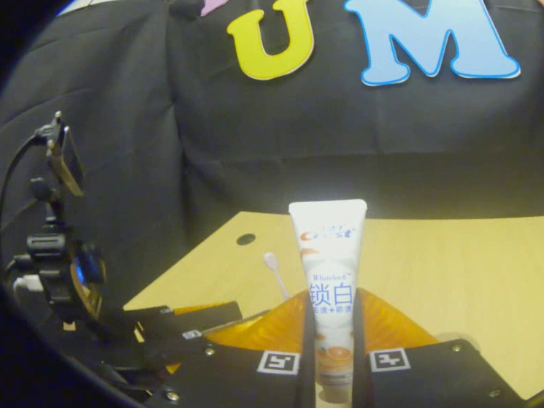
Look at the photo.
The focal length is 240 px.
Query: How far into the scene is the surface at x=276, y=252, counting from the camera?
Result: 22.5 inches.
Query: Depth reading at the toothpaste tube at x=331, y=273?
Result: 4.8 inches or so.
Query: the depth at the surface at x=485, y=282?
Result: Roughly 10.3 inches.
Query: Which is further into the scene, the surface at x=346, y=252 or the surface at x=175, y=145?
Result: The farther one is the surface at x=175, y=145.
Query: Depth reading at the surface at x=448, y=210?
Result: It's 18.6 inches away.
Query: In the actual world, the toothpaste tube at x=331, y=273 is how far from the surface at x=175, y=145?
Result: 41.1 inches
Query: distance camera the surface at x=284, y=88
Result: Maybe 24.2 inches.
